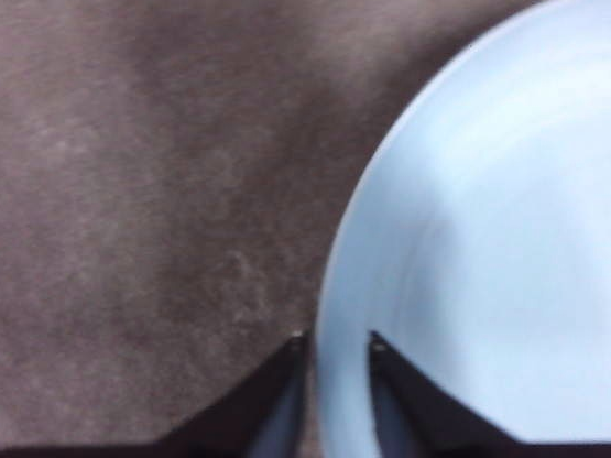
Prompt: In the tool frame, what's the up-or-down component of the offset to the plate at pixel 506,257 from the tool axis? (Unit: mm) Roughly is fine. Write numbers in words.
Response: up by thirteen millimetres

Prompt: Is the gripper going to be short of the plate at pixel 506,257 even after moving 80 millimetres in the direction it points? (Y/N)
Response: N

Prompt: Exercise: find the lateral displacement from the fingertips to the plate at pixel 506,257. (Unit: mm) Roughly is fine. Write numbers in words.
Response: right by fifty-four millimetres

